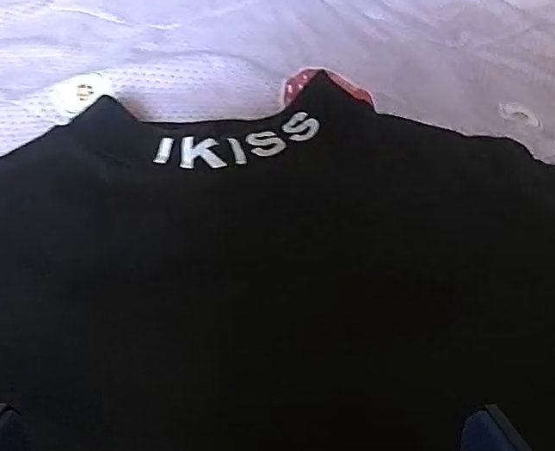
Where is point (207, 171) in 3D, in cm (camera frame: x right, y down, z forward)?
(-3.6, -2.8, 27.2)

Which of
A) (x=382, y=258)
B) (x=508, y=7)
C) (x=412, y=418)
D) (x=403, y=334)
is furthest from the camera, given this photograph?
(x=508, y=7)

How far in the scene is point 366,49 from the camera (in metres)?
0.385

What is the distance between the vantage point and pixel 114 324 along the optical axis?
208 mm

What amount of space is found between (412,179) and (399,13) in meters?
0.223

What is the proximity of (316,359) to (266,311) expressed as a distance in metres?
0.030

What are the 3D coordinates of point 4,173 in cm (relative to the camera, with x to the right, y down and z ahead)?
(-14.4, -3.0, 25.4)

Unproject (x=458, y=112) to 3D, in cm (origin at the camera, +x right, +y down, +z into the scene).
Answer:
(12.7, -8.0, 35.2)

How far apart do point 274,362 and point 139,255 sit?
7.9 centimetres

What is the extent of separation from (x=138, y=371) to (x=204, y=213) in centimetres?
8.7

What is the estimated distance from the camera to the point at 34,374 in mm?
188

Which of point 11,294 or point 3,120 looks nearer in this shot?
point 11,294

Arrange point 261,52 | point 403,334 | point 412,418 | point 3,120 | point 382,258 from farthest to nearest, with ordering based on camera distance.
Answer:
point 261,52
point 3,120
point 382,258
point 403,334
point 412,418

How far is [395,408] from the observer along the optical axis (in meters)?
0.197

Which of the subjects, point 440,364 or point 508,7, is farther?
point 508,7

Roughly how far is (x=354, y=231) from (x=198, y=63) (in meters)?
0.168

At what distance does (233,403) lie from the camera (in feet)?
0.633

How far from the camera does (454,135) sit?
31.2 cm

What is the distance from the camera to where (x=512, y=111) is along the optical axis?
0.363 metres

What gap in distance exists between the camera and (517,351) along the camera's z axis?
21.9cm

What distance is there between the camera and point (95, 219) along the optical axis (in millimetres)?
243

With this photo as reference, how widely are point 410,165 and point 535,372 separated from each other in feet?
0.429

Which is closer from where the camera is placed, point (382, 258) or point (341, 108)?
point (382, 258)
